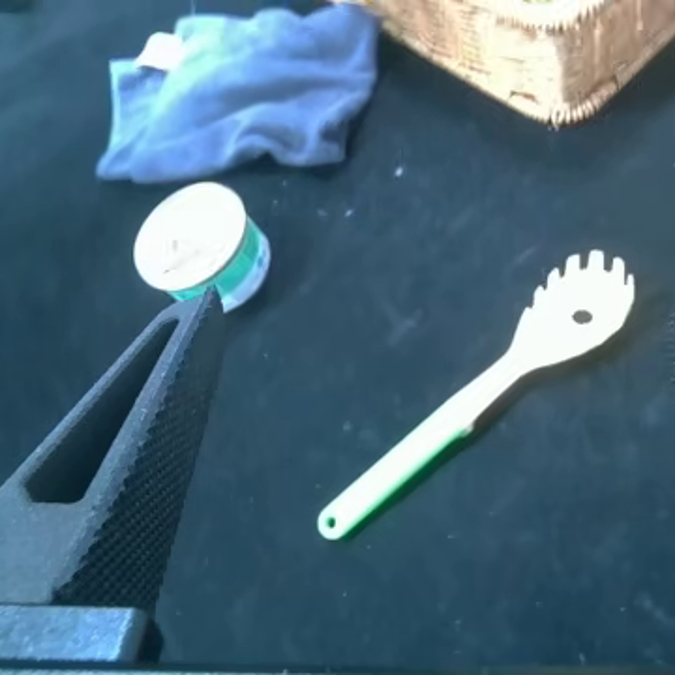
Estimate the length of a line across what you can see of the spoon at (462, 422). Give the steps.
True size ~ 16.5 cm
Endpoints: (363, 522), (623, 262)
Size in the image = sqrt((623 - 363)**2 + (522 - 262)**2) = 368 px
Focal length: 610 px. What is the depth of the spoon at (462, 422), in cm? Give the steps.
Depth = focal length * true size / size in the image = 610 * 16.5 / 368 = 27.4 cm
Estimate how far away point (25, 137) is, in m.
0.464
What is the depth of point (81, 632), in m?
0.067
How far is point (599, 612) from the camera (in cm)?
22.8
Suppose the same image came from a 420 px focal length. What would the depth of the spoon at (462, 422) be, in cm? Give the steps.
Depth = focal length * true size / size in the image = 420 * 16.5 / 368 = 18.8 cm
